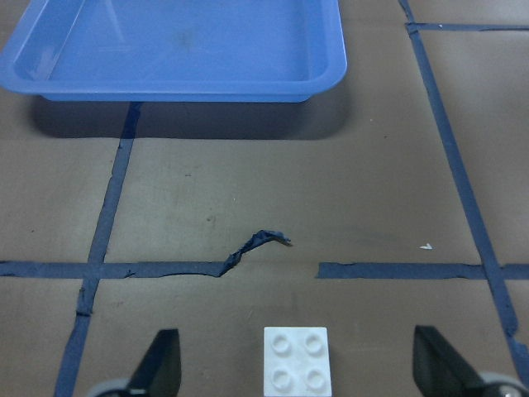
1. State whether the blue tray located at x=72, y=50 appears left or right of the gripper.
[A] right [B] left
[B] left
2. Tell me the up/down offset of the blue tray located at x=72, y=50 relative to the end effector's line of sight in the wrist image.
[A] up by 17.0 cm [B] down by 17.0 cm
[A] up by 17.0 cm
3. How deep is the blue tray located at x=72, y=50 relative to the fingertips, in the gripper's pointing direction?
[A] 11.7 cm [B] 20.3 cm
[B] 20.3 cm
